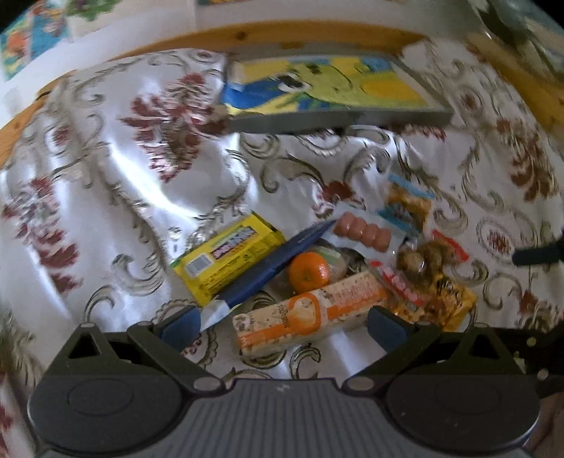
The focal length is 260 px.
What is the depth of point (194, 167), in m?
0.282
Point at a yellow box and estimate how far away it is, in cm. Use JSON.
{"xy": [229, 257], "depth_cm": 24.9}
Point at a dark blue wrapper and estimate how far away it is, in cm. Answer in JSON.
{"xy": [279, 261], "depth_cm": 24.4}
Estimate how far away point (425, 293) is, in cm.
21.8
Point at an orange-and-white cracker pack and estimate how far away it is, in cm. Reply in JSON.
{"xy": [310, 312], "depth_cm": 19.5}
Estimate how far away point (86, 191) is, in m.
0.237
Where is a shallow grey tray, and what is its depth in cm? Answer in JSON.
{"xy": [338, 120], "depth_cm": 31.3}
